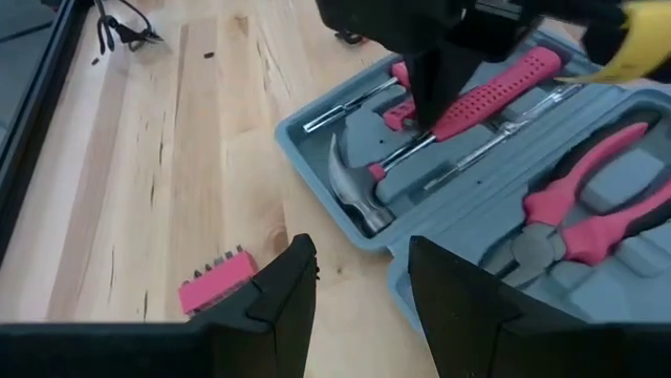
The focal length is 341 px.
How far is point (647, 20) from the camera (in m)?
0.102
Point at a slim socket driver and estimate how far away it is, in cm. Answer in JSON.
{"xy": [340, 110], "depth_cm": 24.7}
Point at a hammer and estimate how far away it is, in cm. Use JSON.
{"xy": [360, 189], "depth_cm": 21.1}
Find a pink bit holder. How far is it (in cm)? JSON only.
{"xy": [214, 278], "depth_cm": 21.2}
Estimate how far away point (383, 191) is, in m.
0.210
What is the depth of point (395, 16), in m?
0.107
